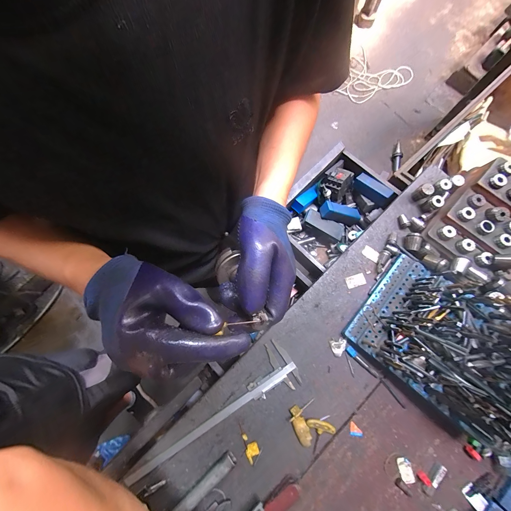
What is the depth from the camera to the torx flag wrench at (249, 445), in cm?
46.5
